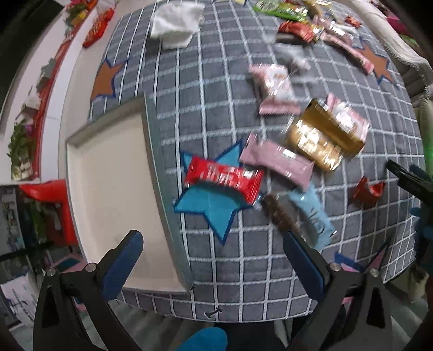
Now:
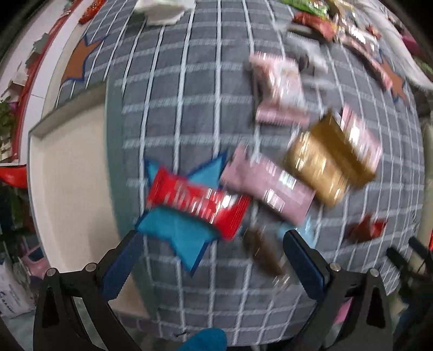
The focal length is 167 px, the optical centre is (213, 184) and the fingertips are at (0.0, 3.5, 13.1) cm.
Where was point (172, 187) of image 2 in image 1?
[205, 167]
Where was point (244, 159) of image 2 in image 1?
[255, 143]
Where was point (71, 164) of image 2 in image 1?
[112, 166]
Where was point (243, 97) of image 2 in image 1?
[249, 99]
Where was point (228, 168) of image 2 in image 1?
[244, 150]
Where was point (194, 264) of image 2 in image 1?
[225, 233]
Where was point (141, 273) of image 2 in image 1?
[179, 249]
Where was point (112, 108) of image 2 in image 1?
[150, 115]
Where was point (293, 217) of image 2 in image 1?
[299, 181]
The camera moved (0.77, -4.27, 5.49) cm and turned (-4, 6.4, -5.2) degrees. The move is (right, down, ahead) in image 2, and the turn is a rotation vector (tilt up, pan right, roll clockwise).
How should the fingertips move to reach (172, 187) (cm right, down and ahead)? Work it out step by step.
Same point in image 1: (205, 167)
Lens distortion: small
Without the rotation = (205, 167) rotated by (4, -6.4, 5.2) degrees = (188, 153)
Disparity in y = 153 − 187 = -34 px
Pixels from centre = 153 − 184 = -31 px
Depth = (focal length × move down − pixels from centre × move ahead) / disparity = (167 × (-4.27) − (-31) × 5.49) / (-34) = (-713.09 − (-170.19)) / (-34) = -542.9 / (-34) = 16.0 cm
Right of the camera = (x − centre x) × depth / focal length = (172 − 213) × 16.0 / 167 = -3.9 cm
Down from the camera = (y − centre y) × depth / focal length = (187 − 184) × 16.0 / 167 = 0.3 cm
Offset = (right, down, depth) − fingertips = (-3.9, 0.3, 16.0) − (0.0, 3.5, 13.1) = (-3.9, -3.2, 2.9) cm
Would closing now pinch that exact spot? no
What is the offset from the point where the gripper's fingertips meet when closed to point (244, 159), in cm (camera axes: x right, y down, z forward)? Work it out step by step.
Same point in image 1: (255, 143)
Lens distortion: too large to triangulate
Estimated depth ≈ 17.0 cm
Right of the camera = (x − centre x) × depth / focal length = (244 − 213) × 17.0 / 167 = 3.2 cm
Down from the camera = (y − centre y) × depth / focal length = (159 − 184) × 17.0 / 167 = -2.5 cm
Offset = (right, down, depth) − fingertips = (3.2, -2.5, 17.0) − (0.0, 3.5, 13.1) = (3.2, -6.0, 3.9) cm
Would closing now pinch that exact spot? no
